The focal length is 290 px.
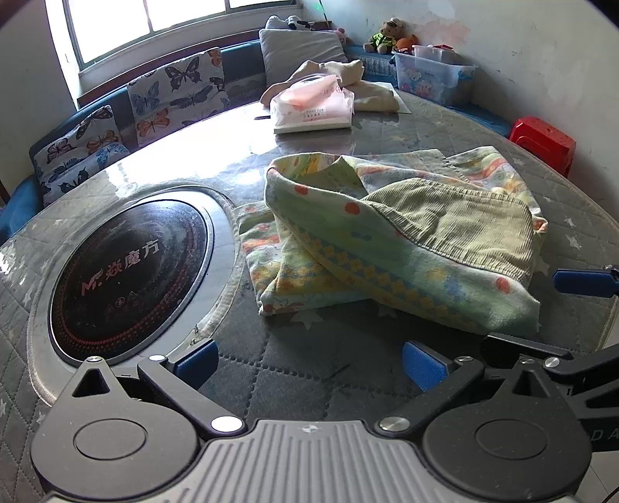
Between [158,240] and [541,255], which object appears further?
[158,240]

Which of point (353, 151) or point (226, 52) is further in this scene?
point (226, 52)

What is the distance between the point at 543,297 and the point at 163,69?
6.274 ft

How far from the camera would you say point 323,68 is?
1.623 ft

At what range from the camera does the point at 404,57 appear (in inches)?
47.91

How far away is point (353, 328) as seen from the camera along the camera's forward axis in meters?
0.20

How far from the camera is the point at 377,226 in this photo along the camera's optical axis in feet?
0.51

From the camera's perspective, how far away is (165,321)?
0.709ft

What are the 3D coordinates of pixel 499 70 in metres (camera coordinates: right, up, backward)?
(1.009, 1.087, -1.007)

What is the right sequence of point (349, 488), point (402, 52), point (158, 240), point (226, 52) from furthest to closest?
point (226, 52)
point (402, 52)
point (158, 240)
point (349, 488)

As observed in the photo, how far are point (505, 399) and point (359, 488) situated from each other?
5.2 cm

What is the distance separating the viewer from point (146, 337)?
20.6 cm

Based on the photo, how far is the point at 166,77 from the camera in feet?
4.06

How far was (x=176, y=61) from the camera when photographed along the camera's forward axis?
121.8 cm

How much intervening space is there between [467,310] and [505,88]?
166.8cm

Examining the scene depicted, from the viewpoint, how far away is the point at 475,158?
296 mm

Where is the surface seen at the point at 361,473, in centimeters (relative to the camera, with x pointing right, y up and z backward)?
(0.9, -3.8, -4.4)

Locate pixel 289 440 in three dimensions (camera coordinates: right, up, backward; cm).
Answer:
(-0.5, -3.6, -5.5)

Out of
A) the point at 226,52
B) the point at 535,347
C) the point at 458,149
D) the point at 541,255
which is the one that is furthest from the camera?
the point at 226,52

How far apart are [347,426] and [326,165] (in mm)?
241

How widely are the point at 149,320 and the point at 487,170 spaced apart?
393mm

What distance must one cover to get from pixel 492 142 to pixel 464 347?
14.95 inches

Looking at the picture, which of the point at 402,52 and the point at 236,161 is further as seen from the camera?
the point at 402,52
